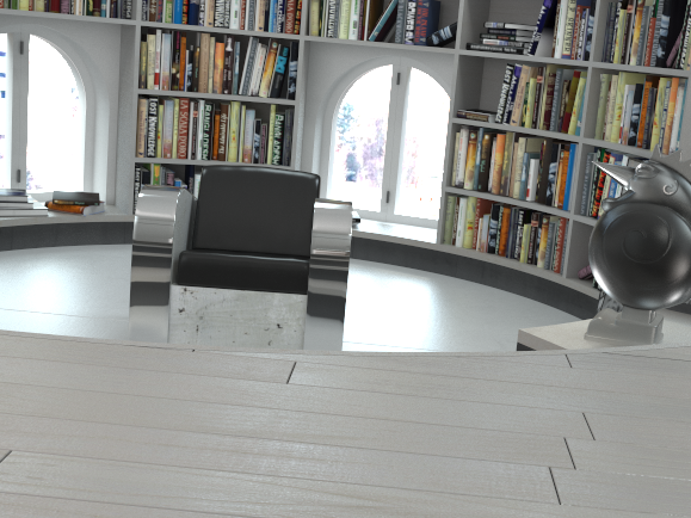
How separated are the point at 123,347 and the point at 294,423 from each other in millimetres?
462

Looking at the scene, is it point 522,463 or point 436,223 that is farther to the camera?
point 436,223

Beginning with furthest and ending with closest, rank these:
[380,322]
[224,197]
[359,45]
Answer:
[359,45]
[380,322]
[224,197]

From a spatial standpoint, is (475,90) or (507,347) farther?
(475,90)

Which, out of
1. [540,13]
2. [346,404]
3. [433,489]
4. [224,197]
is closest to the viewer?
[433,489]

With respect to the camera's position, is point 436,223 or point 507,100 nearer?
point 507,100

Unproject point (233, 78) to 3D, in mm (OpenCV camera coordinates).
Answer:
(-658, -1063, 6235)

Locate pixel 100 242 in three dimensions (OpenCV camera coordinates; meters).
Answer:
(-1.41, -0.09, 6.14)

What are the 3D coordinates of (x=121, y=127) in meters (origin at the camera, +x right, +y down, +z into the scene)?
(-1.32, -0.78, 6.30)

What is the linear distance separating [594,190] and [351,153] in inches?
954

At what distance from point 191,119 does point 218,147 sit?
0.23 m

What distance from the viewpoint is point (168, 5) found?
239 inches

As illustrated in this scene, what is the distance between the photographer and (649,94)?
191 inches

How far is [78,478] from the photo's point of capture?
1407mm

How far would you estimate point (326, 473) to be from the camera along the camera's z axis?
148 cm

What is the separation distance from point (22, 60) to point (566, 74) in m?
5.58

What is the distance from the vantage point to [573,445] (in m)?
1.66

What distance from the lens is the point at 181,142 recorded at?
20.4 feet

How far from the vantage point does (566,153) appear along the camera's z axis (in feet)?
17.8

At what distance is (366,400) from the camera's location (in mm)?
1791

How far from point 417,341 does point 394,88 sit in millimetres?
2330

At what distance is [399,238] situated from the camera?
6.21 metres

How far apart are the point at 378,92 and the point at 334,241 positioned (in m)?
25.7
